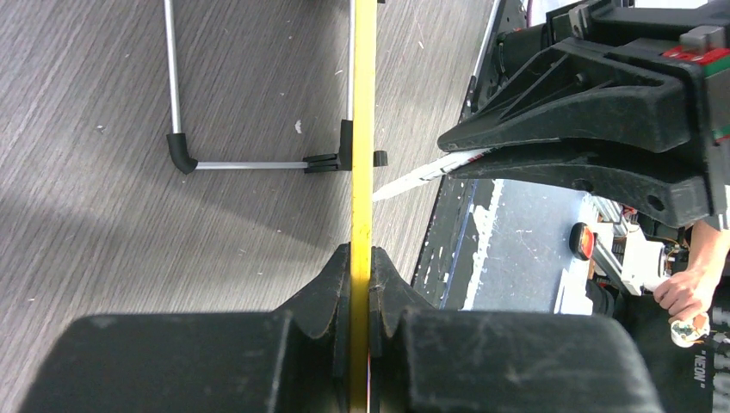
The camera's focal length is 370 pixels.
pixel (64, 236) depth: 19.7 cm
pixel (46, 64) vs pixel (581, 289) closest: pixel (46, 64)
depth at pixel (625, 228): 92.7 cm
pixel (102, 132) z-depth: 20.6 cm
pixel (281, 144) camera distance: 28.5 cm
